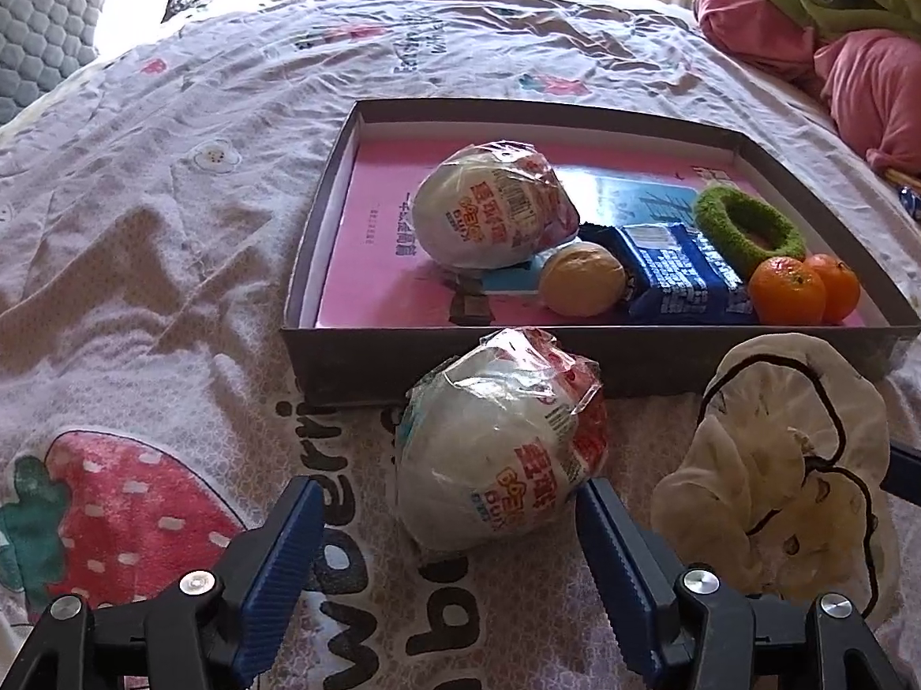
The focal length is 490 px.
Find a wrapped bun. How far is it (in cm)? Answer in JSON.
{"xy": [499, 205], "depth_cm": 18.5}
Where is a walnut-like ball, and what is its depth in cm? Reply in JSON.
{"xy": [582, 280], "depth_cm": 17.8}
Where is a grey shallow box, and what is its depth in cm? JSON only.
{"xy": [337, 189], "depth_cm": 24.0}
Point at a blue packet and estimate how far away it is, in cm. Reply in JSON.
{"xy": [684, 272], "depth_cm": 18.1}
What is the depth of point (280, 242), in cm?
22.4
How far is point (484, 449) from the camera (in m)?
0.105
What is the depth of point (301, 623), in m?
0.114
